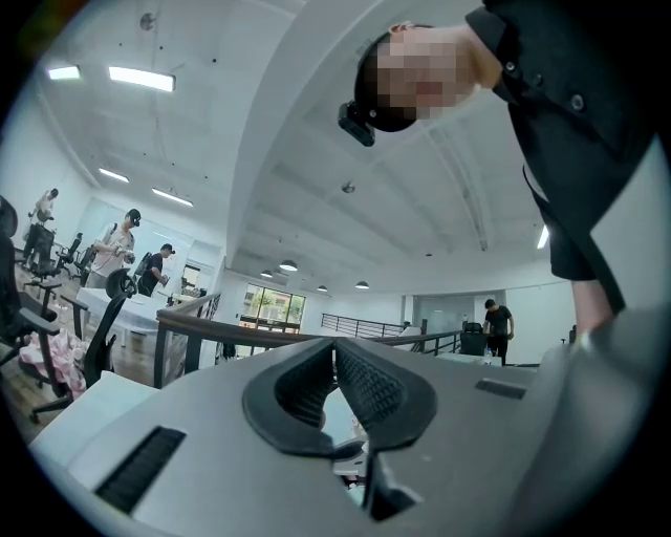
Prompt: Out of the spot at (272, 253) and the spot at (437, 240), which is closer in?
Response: spot at (437, 240)

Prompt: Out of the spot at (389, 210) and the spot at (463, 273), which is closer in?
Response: spot at (389, 210)

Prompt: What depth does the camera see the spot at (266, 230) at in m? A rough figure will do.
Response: 5.4

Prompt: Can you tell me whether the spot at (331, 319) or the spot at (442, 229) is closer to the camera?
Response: spot at (442, 229)

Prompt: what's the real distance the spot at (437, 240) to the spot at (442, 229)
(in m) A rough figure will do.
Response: 0.5

